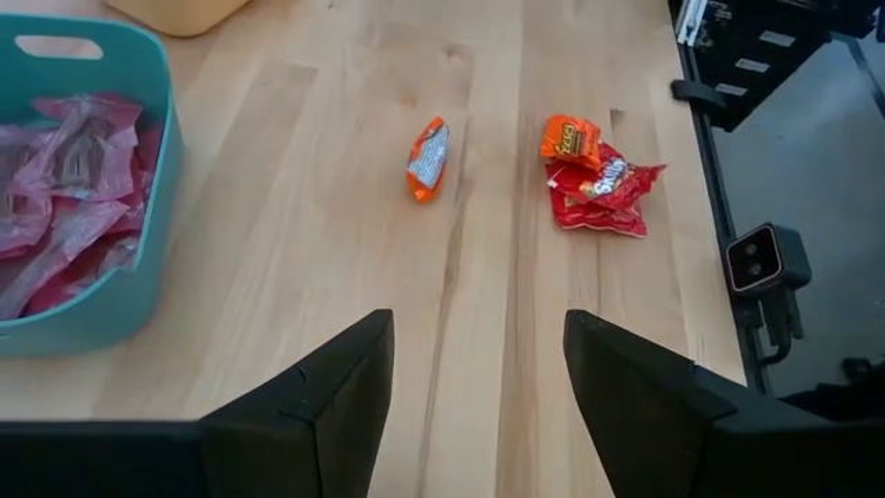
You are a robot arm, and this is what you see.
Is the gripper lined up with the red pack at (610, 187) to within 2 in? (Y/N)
N
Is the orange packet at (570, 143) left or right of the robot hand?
right
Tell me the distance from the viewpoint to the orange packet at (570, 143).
15.3 in
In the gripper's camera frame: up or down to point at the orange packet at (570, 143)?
up
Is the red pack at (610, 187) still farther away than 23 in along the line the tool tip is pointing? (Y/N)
N
